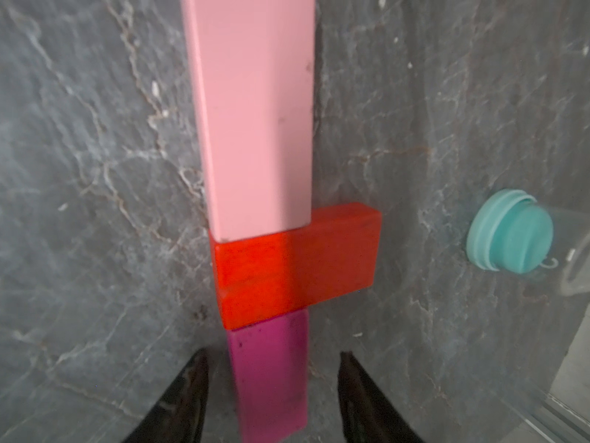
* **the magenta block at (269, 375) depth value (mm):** 90
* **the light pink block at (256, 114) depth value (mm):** 62
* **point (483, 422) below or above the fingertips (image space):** below
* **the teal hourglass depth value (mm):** 122
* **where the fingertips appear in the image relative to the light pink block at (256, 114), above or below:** below
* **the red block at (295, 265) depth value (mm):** 79
